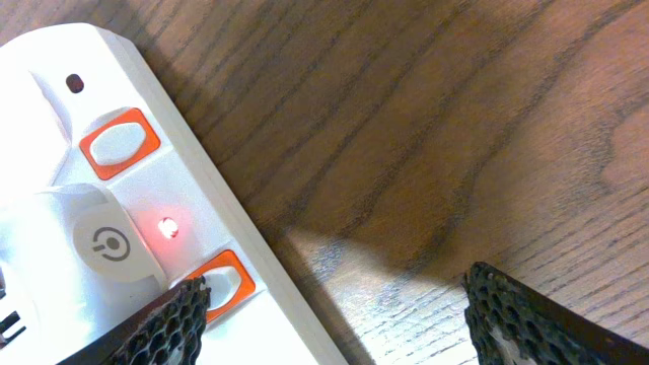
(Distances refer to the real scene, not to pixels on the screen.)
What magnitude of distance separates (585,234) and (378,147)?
0.066m

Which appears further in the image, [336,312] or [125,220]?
[336,312]

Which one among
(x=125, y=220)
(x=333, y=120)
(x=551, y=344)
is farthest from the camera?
(x=333, y=120)

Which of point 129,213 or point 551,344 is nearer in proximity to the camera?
point 551,344

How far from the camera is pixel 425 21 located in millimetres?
102

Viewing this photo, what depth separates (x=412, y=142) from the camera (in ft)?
0.347

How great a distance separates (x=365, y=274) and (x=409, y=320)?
21 mm

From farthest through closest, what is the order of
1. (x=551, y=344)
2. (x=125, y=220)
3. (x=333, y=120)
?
(x=333, y=120), (x=125, y=220), (x=551, y=344)

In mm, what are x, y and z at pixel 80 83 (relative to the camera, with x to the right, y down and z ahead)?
(-76, -31, 103)

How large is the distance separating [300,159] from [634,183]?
0.099 m

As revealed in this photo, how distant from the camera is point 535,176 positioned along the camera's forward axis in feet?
0.323

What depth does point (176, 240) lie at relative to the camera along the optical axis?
101 millimetres

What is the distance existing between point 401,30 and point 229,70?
6.0 cm

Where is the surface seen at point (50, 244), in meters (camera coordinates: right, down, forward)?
(-0.059, 0.014, 0.071)

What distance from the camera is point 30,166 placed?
0.101 metres

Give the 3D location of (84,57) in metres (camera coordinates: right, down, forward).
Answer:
(-0.075, -0.039, 0.104)

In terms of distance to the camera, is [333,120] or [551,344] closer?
[551,344]

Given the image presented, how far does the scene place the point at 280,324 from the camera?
10.1 centimetres

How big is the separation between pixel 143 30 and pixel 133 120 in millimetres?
43

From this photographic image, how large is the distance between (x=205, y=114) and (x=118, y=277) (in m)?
0.065

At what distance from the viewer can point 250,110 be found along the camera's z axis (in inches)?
4.60

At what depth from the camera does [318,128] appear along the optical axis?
112 millimetres

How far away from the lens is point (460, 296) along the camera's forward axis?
10.6 cm
